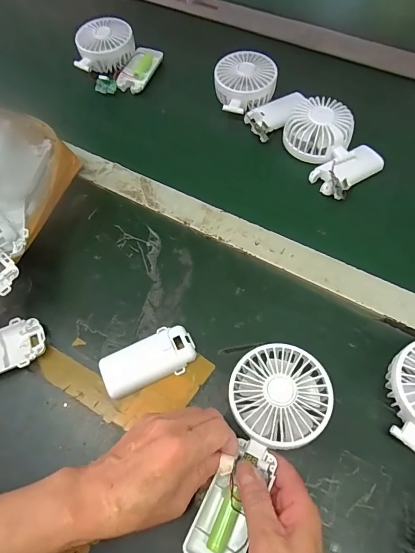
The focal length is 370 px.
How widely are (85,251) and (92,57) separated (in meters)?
0.334

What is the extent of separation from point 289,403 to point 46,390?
238 millimetres

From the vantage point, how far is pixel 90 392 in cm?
37.0

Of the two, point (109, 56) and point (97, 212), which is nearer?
point (97, 212)

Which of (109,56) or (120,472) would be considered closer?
(120,472)

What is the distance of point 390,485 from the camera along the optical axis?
1.067ft

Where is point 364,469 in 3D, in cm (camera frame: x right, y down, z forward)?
(14.0, 17.3, 33.2)

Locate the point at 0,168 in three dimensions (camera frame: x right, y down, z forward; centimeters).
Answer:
(-22.6, -11.8, 40.5)

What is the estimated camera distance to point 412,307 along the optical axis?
15.69 inches

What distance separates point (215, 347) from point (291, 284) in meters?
0.111

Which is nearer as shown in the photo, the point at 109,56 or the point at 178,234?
the point at 178,234

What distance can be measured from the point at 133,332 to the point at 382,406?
0.258 metres

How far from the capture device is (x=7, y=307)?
1.355 ft

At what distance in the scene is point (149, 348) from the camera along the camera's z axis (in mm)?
378

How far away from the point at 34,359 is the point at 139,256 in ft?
0.516

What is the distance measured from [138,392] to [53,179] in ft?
0.855

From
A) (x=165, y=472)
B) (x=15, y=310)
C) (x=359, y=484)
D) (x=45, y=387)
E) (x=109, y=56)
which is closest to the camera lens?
(x=165, y=472)

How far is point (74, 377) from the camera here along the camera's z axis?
14.86 inches

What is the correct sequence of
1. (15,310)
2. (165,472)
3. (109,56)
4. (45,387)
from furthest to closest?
(109,56)
(15,310)
(45,387)
(165,472)

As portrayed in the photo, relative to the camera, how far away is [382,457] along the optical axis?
33.5 cm

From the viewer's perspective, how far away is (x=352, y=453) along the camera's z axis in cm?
33.7

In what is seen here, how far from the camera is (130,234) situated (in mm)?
454

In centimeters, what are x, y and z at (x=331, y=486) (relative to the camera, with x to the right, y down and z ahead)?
(11.0, 18.5, 32.7)
